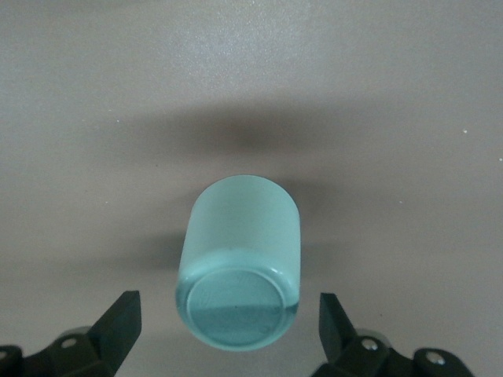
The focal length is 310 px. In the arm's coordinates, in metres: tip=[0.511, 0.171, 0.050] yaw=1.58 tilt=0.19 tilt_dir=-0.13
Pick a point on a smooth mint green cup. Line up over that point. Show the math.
Smooth mint green cup: pixel (238, 286)
Where the gripper would land: (233, 300)
Offset right in the image ≈ 0.005 m
Offset up in the image ≈ 0.028 m
Image right, in the arm's axes = (cos(yaw), sin(yaw)) = (cos(1.58), sin(1.58)) = (-0.009, 1.000)
Image up, in the arm's axes = (-sin(yaw), cos(yaw)) = (-1.000, -0.009)
Move = offset right × image right + offset up × image up = 0.005 × (-0.009, 1.000) + 0.028 × (-1.000, -0.009) = (-0.028, 0.005) m
Target = tip + move = (0.511, 0.171) + (-0.028, 0.005) = (0.483, 0.176) m
Distance to move = √((-0.028)² + 0.005²) = 0.028 m
Lined up already (within 0.02 m)? 0.028 ≥ 0.02, so no
